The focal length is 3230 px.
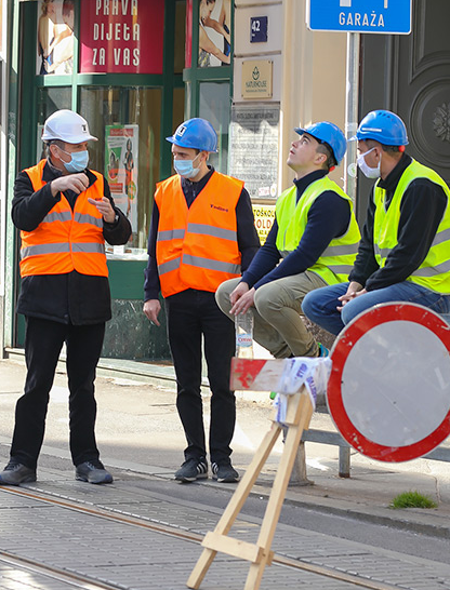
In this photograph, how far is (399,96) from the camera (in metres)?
25.0

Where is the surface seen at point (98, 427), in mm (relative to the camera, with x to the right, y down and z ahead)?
(-858, 902, 22027)

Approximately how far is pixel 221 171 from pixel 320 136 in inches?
353

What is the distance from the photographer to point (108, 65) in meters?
28.1

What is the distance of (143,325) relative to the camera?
27675 millimetres

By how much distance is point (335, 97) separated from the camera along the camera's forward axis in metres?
24.4

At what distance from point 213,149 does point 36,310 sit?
4.76 feet

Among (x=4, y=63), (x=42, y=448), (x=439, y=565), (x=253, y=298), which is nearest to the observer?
(x=439, y=565)

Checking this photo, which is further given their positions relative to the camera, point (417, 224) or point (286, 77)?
point (286, 77)

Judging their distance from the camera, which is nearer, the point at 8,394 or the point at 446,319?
the point at 446,319

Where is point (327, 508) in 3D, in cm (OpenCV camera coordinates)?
(52, 108, 1642)

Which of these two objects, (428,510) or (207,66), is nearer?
(428,510)

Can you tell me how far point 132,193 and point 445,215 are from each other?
12.2m

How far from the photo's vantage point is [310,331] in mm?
17280

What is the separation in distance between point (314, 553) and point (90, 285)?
3530 mm

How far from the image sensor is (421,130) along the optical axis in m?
25.1

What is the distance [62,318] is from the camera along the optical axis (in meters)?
17.2

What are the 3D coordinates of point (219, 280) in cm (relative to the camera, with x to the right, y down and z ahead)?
(-3, -8, 1791)

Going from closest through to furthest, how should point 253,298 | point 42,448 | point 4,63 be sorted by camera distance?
1. point 253,298
2. point 42,448
3. point 4,63

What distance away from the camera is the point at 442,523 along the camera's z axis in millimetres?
15712

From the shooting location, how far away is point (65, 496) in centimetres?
1659

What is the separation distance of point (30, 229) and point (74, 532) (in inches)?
119

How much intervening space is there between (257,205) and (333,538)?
10.2 metres
